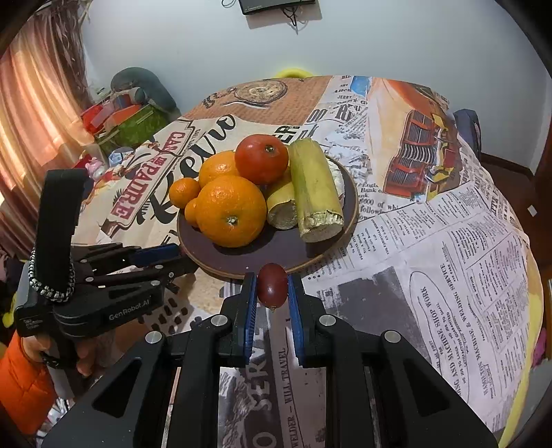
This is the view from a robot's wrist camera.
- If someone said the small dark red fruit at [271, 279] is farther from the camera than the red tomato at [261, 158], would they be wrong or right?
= wrong
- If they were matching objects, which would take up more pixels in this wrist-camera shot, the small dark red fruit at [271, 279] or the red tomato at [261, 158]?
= the small dark red fruit
